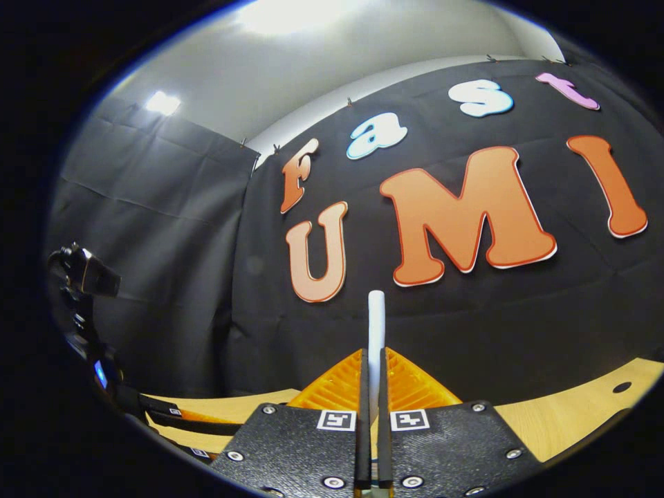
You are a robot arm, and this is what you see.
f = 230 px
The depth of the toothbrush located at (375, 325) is 14.0 cm.
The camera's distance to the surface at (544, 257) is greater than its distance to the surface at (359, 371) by 16.7 cm.
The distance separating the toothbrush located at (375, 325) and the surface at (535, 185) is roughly 47.6 cm.
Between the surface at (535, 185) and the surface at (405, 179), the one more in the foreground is the surface at (535, 185).
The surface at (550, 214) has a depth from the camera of 27.2 cm.
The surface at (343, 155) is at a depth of 74.4 cm.
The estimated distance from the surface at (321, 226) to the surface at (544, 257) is 64.0 cm.
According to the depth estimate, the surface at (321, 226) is 73.2 cm from the camera.
